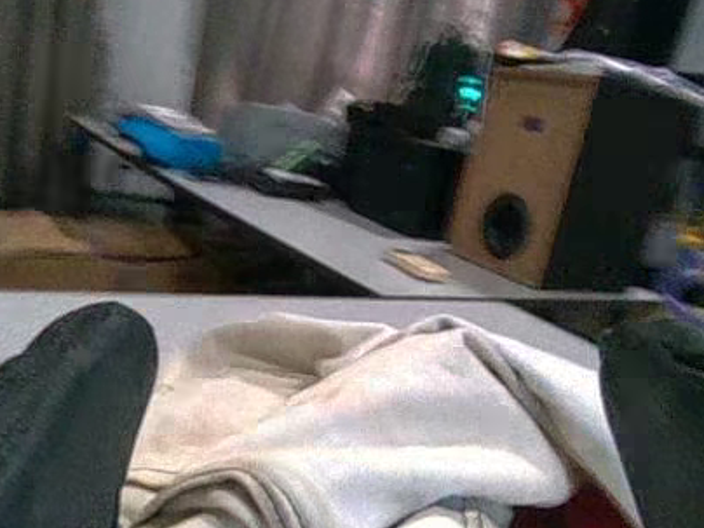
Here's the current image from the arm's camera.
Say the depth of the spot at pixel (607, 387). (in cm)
~9.8 centimetres.

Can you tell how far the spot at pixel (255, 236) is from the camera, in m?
~1.086 metres.

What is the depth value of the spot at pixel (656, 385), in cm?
~8.5 centimetres.

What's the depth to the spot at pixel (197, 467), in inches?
~8.0 inches.

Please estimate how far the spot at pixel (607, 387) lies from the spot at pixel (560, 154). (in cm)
~99.9 centimetres.

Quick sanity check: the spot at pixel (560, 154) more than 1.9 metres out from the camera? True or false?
False.

